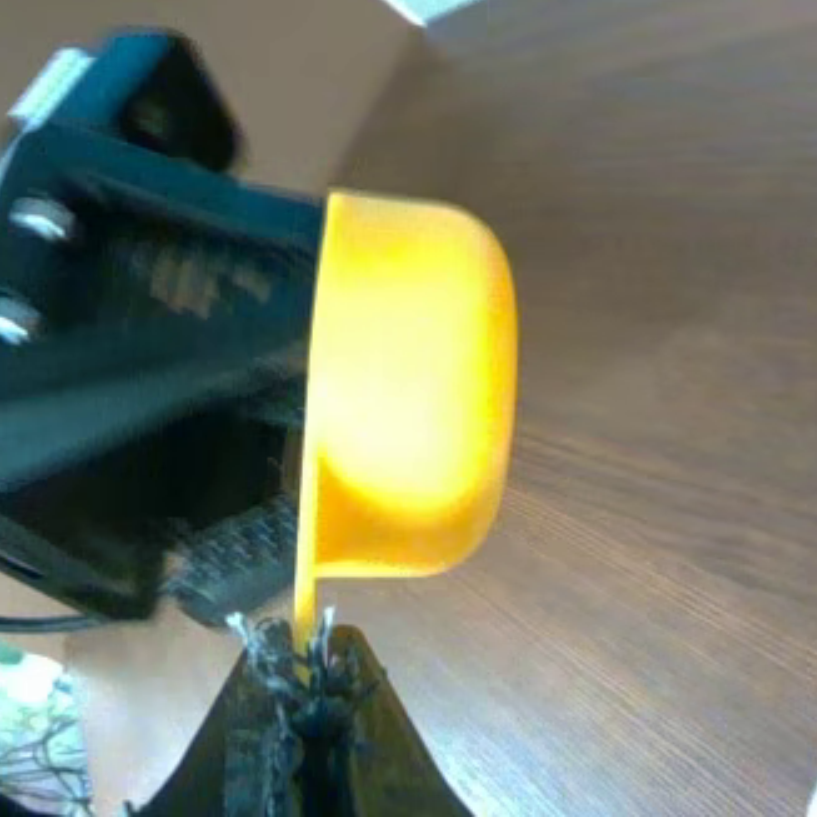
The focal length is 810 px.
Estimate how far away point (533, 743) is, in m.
0.336
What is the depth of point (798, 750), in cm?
25.4
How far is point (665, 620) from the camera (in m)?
0.314
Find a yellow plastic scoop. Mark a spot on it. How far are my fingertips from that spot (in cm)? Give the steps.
Where the fingertips would meet: pixel (318, 664), depth: about 9.5 cm
Yellow plastic scoop: pixel (413, 321), depth: about 10.6 cm
Ahead = object depth - fingertip depth = 10.6 - 9.5 = 1.1 cm
Right of the fingertips: about 1.2 cm
Down from the fingertips: about -4.1 cm
Total distance = sqrt(ahead^2 + right^2 + down^2) = sqrt(1.1^2 + 1.2^2 + (-4.1)^2) = 4.4 cm
